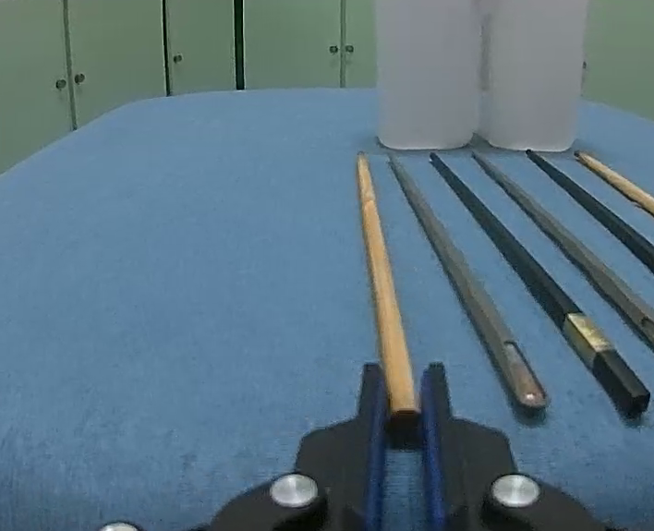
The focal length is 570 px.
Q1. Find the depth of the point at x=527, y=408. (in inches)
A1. 5.0 in, roughly.

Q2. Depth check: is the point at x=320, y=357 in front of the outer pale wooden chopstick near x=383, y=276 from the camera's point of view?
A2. Yes

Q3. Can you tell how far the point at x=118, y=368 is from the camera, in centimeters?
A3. 15.2 cm.

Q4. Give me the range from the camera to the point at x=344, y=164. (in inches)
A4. 13.2 in.

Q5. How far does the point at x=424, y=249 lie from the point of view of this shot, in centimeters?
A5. Depth: 21.7 cm.

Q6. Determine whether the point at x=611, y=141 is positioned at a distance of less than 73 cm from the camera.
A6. Yes

